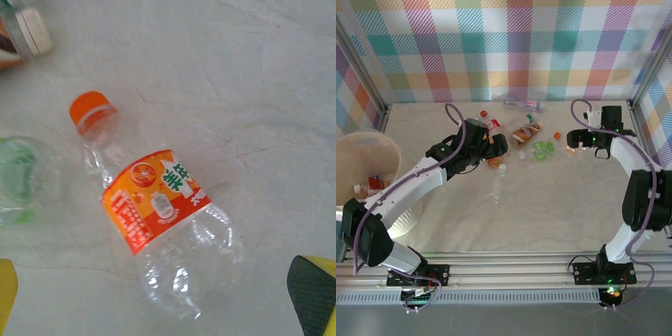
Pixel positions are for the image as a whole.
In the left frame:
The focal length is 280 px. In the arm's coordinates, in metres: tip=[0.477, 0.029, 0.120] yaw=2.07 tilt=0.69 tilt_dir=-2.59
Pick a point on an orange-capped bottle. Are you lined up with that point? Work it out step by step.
Orange-capped bottle: at (158, 218)
Spot straight below the gripper: (156, 258)
Error right in the picture ≈ 0.001 m
Error up in the picture ≈ 0.021 m
Picture right, in the arm's axes = (cos(yaw), sin(yaw)) = (cos(2.07), sin(2.07)) = (-0.479, 0.878)
Picture up, in the arm's axes = (-sin(yaw), cos(yaw)) = (-0.878, -0.479)
Move = error right × picture right + error up × picture up = 0.001 × (-0.479, 0.878) + 0.021 × (-0.878, -0.479) = (-0.019, -0.009) m
Goal = tip + move = (0.477, 0.029) + (-0.019, -0.009) = (0.458, 0.020) m
Length of the move = √((-0.019)² + (-0.009)²) = 0.021 m
Lined up (within 0.02 m)? 0.021 ≥ 0.02, so no
